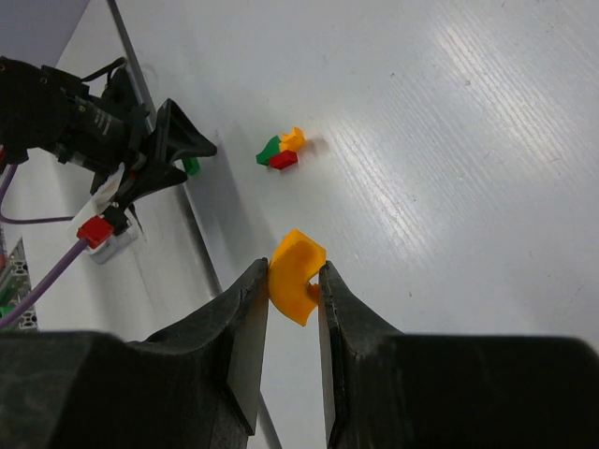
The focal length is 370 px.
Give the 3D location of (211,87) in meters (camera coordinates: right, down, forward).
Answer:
(-0.119, -0.167, 0.454)

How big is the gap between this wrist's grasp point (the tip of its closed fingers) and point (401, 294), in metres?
0.174

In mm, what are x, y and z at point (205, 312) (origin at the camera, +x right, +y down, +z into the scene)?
(-25, 22, 91)

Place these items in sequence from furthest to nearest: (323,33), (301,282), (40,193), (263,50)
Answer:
(40,193) → (263,50) → (323,33) → (301,282)

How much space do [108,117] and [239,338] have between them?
321 mm

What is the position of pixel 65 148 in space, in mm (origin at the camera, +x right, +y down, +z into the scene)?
(-210, -65, 317)

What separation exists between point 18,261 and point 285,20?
76.9 centimetres

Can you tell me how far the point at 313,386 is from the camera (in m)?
0.342

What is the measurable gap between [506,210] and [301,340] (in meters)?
0.213

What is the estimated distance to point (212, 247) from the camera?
43.4 centimetres

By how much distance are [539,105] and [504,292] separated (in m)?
0.131

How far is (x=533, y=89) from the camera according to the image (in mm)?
251

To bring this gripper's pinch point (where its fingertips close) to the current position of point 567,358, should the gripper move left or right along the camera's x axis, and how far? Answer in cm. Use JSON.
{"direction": "right", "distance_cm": 2.8}

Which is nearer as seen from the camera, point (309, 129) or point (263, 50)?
point (309, 129)

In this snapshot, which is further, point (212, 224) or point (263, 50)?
point (212, 224)

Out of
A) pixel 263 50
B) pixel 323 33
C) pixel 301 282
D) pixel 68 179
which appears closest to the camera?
pixel 301 282

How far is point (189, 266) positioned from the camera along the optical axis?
45.1 cm

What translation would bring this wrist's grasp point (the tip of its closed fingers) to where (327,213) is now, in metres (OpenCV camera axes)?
(0.024, -0.027, 0.195)

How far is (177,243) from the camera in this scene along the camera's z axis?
468 mm

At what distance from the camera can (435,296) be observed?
0.925 ft

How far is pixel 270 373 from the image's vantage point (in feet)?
1.221

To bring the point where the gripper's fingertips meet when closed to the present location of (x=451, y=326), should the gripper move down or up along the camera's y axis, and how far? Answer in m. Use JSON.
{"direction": "down", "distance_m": 0.060}

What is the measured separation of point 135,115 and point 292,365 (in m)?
0.288

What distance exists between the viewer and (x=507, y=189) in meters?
0.257

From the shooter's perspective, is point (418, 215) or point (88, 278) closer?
point (418, 215)

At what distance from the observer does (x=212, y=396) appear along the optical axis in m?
0.065

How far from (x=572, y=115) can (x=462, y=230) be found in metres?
0.101
